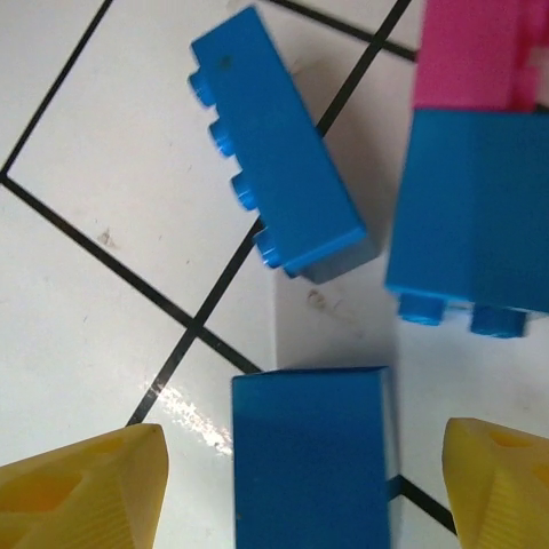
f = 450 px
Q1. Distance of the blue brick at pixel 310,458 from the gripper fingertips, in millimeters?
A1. 4 mm

